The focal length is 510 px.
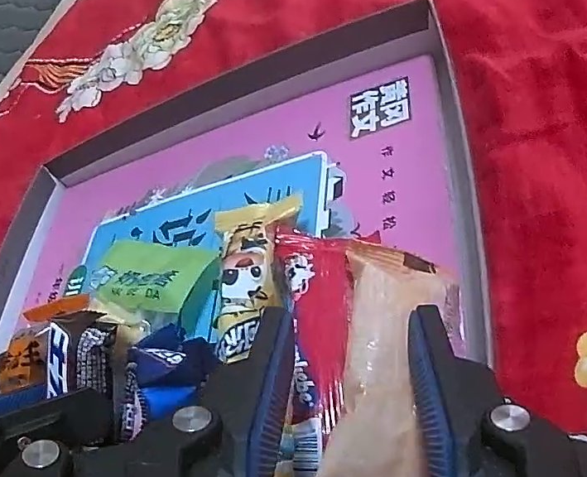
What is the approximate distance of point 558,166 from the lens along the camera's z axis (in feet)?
0.540

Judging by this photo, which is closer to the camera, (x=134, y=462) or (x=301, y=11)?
(x=134, y=462)

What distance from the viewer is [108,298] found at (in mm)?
217

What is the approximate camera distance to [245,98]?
0.919ft

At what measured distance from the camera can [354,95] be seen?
0.248m

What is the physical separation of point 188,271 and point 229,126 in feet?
0.351

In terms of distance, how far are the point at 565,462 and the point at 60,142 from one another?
44.5 cm

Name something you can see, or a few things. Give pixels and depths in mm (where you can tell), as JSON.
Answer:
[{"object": "red pack", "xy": [316, 315], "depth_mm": 156}, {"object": "box", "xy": [445, 75]}, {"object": "tan cracker pack", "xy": [382, 382], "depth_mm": 127}]

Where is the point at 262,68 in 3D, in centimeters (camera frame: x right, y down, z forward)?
(-1.8, -9.1, 26.3)

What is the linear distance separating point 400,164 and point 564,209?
74 millimetres

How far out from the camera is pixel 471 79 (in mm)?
211

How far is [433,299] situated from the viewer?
145 millimetres

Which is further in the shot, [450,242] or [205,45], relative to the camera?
[205,45]

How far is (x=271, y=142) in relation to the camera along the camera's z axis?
0.262m

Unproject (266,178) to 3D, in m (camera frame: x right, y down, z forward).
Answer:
(-0.014, -0.029, 0.248)

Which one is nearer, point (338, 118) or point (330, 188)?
point (330, 188)

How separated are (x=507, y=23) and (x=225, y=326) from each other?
0.188 meters

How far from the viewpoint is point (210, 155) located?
0.935ft
